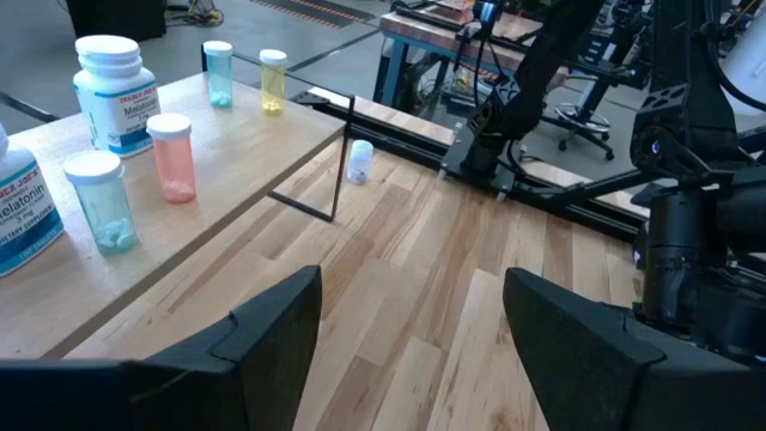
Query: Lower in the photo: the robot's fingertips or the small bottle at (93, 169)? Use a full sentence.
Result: The robot's fingertips are lower in the photo.
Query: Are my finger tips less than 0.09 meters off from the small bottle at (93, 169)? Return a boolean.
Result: false
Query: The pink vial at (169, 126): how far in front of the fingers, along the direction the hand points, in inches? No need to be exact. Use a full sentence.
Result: Moving straight along its axis, the tool tip reaches the level of the pink vial at (169, 126) after 6 inches.
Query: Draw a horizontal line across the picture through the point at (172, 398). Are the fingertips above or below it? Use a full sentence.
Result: The fingertips appear above the point at (172, 398) in the picture.
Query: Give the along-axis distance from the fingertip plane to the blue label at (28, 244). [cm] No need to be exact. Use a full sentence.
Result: The along-axis distance from the fingertips to the blue label at (28, 244) works out to 11 centimeters.
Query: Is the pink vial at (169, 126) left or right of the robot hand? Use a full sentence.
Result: Relative to the end effector, the pink vial at (169, 126) falls on the left.
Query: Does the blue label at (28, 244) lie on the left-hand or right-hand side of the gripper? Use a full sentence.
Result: To center on the blue label at (28, 244), the arm must translate left.
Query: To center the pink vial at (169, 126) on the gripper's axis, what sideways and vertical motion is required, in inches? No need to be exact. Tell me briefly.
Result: It's 6 inches to the left and 1 inch up.
